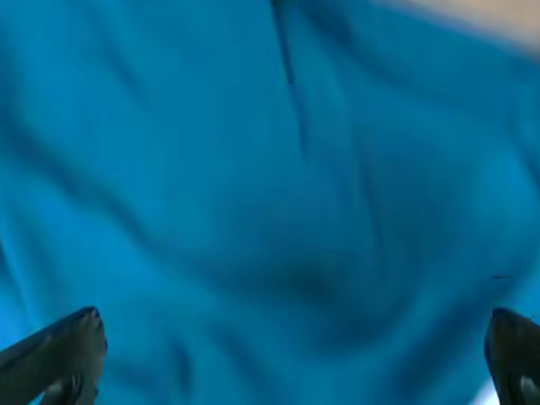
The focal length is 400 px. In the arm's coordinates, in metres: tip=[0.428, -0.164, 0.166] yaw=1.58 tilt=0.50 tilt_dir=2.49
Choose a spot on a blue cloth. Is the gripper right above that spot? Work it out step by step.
Blue cloth: pixel (271, 163)
Spot straight below the gripper: (213, 220)
Error right in the image ≈ 0.038 m
Error up in the image ≈ 0.038 m
Image right, in the arm's axes = (cos(yaw), sin(yaw)) = (cos(1.58), sin(1.58)) = (-0.009, 1.000)
Image up, in the arm's axes = (-sin(yaw), cos(yaw)) = (-1.000, -0.009)
Move = error right × image right + error up × image up = 0.038 × (-0.009, 1.000) + 0.038 × (-1.000, -0.009) = (-0.038, 0.038) m
New position = tip + move = (0.428, -0.164) + (-0.038, 0.038) = (0.390, -0.126) m
Length of the move = √((-0.038)² + 0.038²) = 0.054 m
Lined up (within 0.02 m)? 0.054 ≥ 0.02, so no
